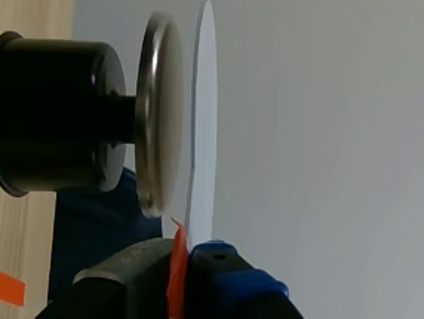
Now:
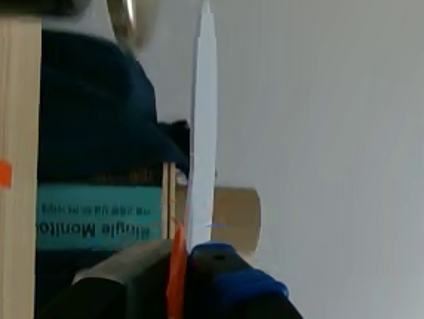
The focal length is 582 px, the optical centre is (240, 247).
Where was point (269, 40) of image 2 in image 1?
[269, 164]
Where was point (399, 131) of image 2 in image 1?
[395, 248]
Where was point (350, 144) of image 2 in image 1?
[348, 260]
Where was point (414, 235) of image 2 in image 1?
out of view
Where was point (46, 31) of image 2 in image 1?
hidden
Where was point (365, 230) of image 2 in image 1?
out of view
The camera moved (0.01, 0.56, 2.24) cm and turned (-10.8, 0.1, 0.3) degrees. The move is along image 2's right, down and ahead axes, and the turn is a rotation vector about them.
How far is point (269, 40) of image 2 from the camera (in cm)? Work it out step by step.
Match in image 1: (269, 164)
Lens distortion: small
Without the rotation = (269, 164) rotated by (10.8, -0.1, -0.3) degrees = (269, 47)
Shift in y = 47 - 40 = 7 px, too small to triangulate
Estimated depth ≈ 90.6 cm
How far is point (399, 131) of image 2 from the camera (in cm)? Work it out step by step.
Match in image 1: (395, 248)
Lens distortion: small
Without the rotation = (395, 248) rotated by (10.8, -0.1, -0.3) degrees = (396, 136)
Shift in y = 136 - 131 = 5 px, too small to triangulate
Estimated depth ≈ 100.7 cm
